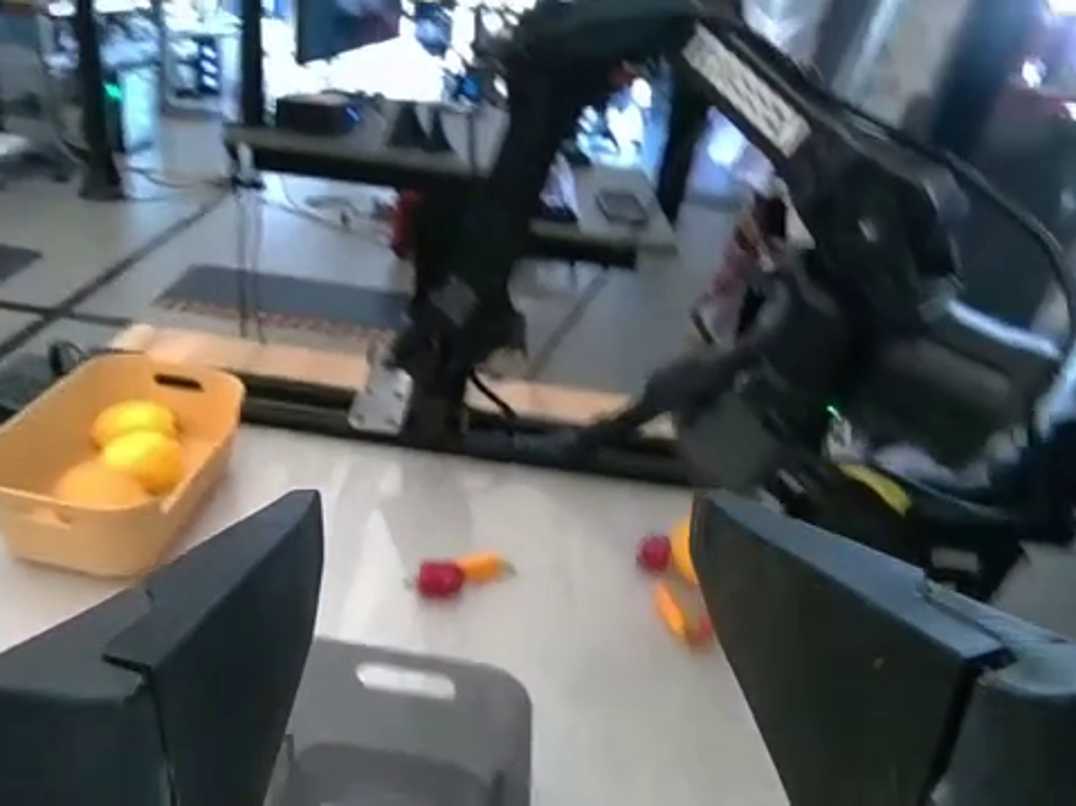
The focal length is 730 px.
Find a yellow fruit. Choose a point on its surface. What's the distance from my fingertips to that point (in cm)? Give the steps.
Where the fingertips would meet: pixel (511, 537), depth ≈ 11.0 cm
Yellow fruit: pixel (131, 416), depth ≈ 63.9 cm
Ahead = object depth − fingertip depth = 63.9 − 11.0 = 52.9 cm
Right of the fingertips ≈ -28.5 cm
Down from the fingertips ≈ -1.4 cm
Distance = √(ahead² + right² + down²) = √(52.9² + (-28.5)² + (-1.4)²) = 60.1 cm
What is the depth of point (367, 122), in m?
1.400
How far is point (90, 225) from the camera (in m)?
3.832
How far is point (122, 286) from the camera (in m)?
3.229
